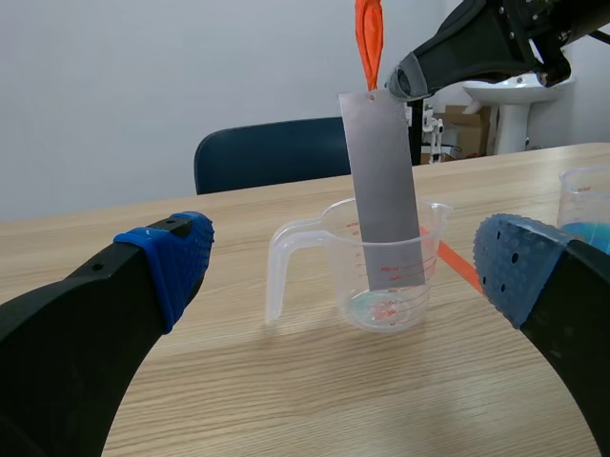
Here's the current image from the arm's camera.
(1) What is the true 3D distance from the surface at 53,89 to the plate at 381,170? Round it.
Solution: 131 centimetres
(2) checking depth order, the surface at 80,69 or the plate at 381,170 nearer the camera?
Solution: the plate at 381,170
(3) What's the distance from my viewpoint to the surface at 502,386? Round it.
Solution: 24 centimetres
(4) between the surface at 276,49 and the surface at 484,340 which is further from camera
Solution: the surface at 276,49
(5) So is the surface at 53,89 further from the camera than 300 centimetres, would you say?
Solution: no
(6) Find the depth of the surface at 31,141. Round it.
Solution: 118 centimetres
